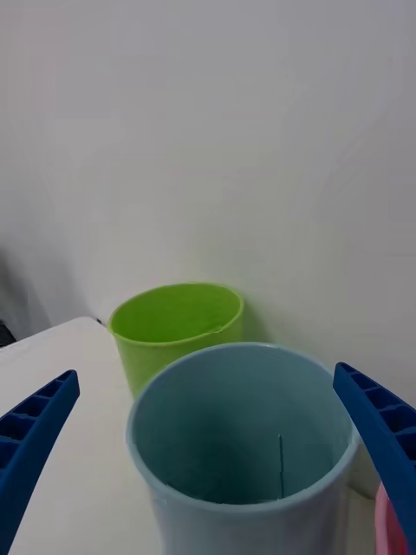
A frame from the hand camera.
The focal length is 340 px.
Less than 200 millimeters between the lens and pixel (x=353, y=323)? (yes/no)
No
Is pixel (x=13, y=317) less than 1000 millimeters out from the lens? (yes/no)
No
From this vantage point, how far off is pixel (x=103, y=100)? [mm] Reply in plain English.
It's about 532 millimeters away.
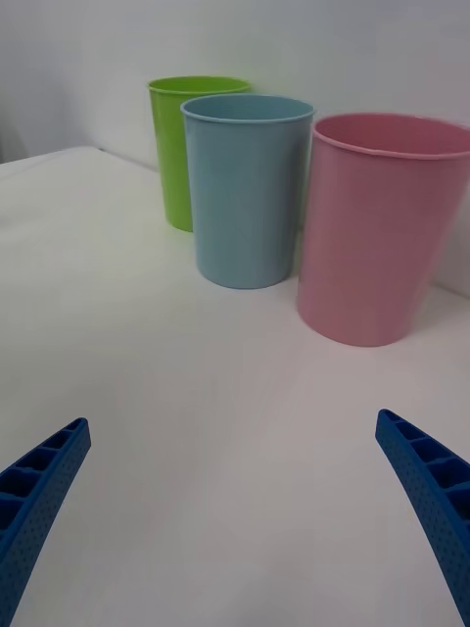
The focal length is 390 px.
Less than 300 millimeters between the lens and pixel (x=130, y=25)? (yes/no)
No
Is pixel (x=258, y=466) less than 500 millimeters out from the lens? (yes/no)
Yes
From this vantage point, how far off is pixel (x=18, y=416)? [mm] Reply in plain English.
It's about 376 millimeters away.
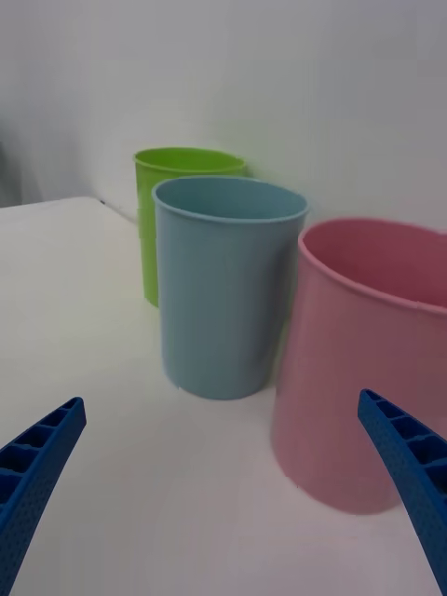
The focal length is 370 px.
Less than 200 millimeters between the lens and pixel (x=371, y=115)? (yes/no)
No
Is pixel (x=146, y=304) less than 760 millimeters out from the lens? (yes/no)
Yes
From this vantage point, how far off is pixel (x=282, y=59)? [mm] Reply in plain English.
It's about 457 millimeters away.
